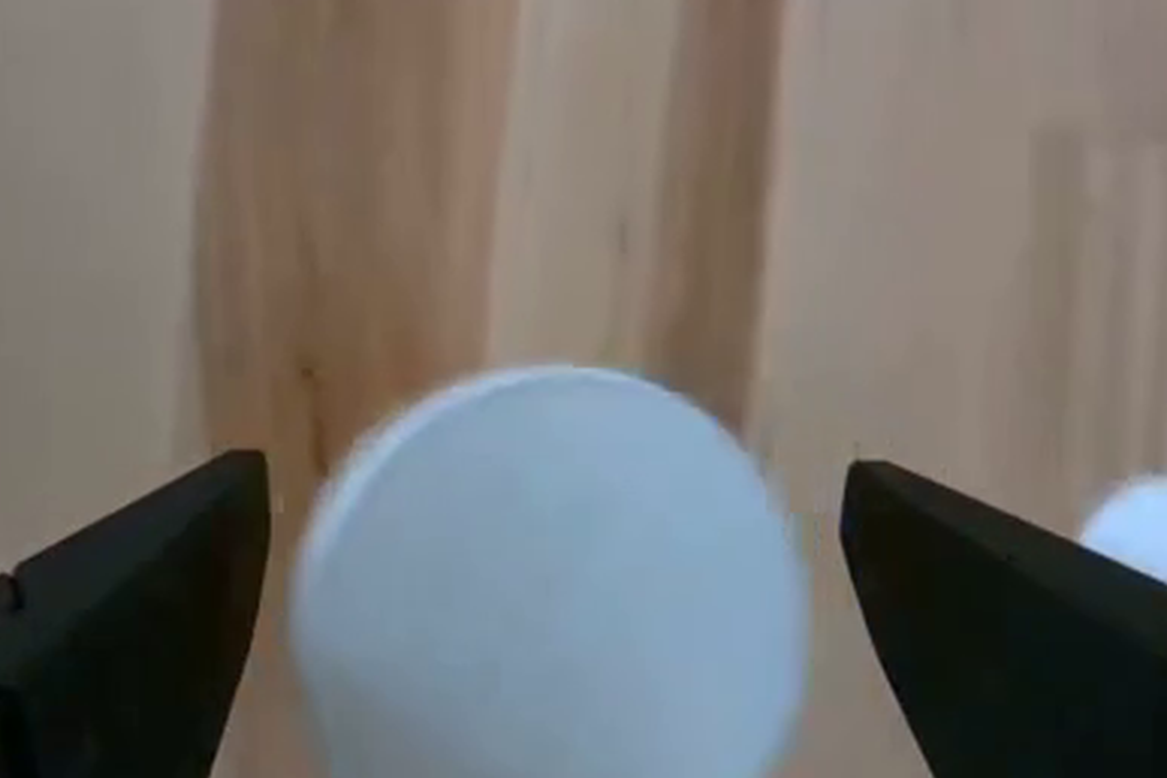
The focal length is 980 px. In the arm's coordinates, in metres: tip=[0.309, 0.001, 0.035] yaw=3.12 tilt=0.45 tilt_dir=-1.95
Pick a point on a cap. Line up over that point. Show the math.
Cap: at (550, 604)
Going straight down, the gripper lands at: (572, 511)
Gap right in the image ≈ -0.009 m
Gap up in the image ≈ -0.004 m
Image right, in the arm's axes = (cos(yaw), sin(yaw)) = (cos(3.12), sin(3.12)) = (-1.000, 0.022)
Image up, in the arm's axes = (-sin(yaw), cos(yaw)) = (-0.022, -1.000)
Move = gap right * image right + gap up * image up = -0.009 * (-1.000, 0.022) + (-0.004) * (-0.022, -1.000) = (0.009, 0.004) m
New position = tip + move = (0.309, 0.001) + (0.009, 0.004) = (0.318, 0.005) m
Length of the move = sqrt(0.009^2 + 0.004^2) = 0.010 m
Lined up before moving (within 0.02 m)? 0.010 < 0.02, so yes
